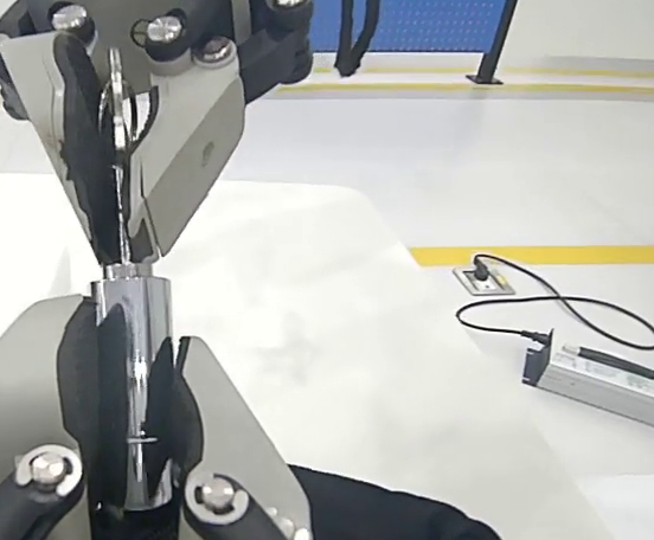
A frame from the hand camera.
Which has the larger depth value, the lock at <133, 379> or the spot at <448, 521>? spot at <448, 521>
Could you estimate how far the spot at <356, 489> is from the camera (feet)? 0.9
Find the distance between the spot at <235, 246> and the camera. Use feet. 1.6
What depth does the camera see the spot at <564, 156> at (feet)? 8.8
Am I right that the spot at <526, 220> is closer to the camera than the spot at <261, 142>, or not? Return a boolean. true
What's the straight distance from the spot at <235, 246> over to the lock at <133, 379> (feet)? 1.2
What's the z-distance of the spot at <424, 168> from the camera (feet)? 8.0
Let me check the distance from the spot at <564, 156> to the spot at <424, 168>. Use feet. 2.0
